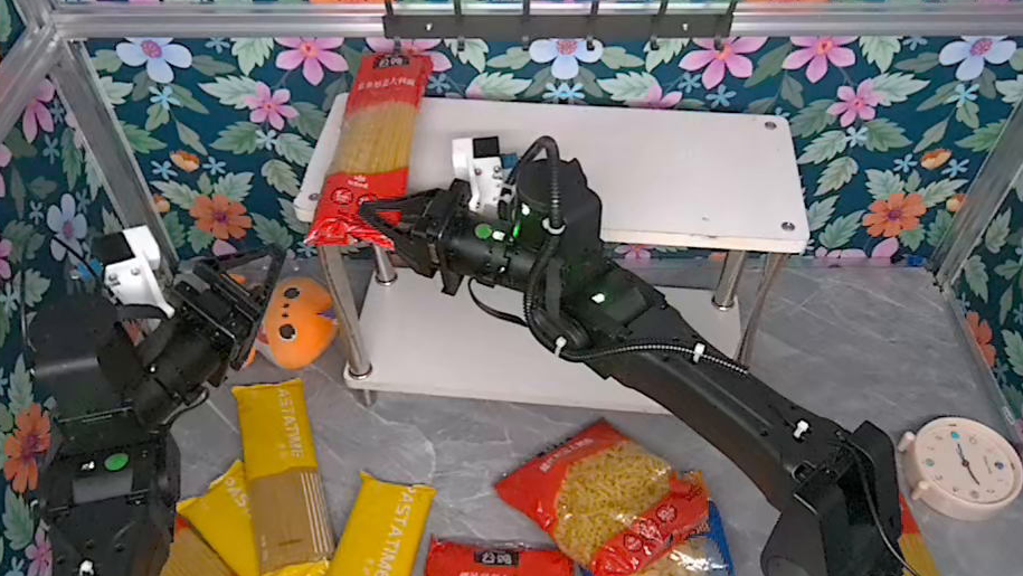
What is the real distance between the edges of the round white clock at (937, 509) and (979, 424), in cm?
13.6
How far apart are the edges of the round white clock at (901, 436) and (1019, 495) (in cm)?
14.0
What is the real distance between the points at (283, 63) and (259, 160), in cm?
15.9
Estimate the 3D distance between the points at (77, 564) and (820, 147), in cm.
100.2
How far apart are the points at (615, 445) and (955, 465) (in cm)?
41.3
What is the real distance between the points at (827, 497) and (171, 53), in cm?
90.0
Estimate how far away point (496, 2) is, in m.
0.951
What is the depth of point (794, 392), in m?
1.087
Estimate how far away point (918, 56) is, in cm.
99.8
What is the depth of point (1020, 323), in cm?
110.3
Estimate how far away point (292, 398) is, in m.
1.062
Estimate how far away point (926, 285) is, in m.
1.228
